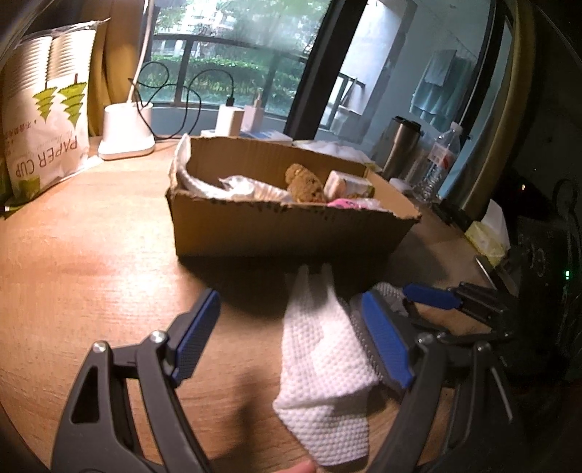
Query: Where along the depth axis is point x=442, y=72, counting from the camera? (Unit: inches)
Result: 42.6 in
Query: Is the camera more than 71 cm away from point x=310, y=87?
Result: No
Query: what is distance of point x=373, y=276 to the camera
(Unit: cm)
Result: 23.1 cm
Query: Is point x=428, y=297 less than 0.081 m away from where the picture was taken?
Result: No
